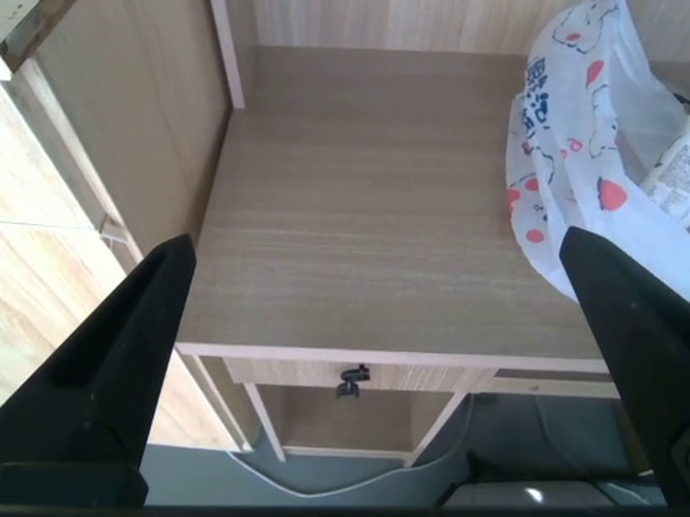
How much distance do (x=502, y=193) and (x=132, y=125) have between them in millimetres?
392

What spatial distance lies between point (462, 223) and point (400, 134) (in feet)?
0.502

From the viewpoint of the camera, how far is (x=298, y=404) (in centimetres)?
100.3

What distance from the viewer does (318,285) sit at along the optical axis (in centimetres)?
46.7

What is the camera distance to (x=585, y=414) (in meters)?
1.139

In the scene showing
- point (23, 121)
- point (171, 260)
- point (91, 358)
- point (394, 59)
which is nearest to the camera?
point (91, 358)

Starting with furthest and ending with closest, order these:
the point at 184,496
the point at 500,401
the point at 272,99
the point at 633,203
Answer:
1. the point at 500,401
2. the point at 184,496
3. the point at 272,99
4. the point at 633,203

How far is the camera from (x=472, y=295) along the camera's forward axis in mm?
469

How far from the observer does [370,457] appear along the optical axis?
105.8 centimetres

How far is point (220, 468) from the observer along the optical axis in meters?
1.037

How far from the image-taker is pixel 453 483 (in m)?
1.042

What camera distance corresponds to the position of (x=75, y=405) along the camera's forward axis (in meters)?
0.076

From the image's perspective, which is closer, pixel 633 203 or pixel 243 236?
pixel 633 203

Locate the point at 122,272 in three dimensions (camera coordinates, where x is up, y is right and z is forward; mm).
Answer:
(-12, -191, 402)

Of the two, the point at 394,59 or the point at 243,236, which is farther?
the point at 394,59

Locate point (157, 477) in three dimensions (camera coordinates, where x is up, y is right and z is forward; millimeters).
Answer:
(-485, -413, 1025)

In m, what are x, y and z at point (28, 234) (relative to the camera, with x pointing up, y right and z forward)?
(0.019, -0.250, 0.367)

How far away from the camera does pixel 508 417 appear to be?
1126 mm

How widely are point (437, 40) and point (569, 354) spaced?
1.574ft

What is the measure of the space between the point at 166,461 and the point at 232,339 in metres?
0.780

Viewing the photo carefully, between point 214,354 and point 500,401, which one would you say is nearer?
point 214,354

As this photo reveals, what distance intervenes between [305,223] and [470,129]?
0.259 metres

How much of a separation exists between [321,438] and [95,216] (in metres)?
0.752
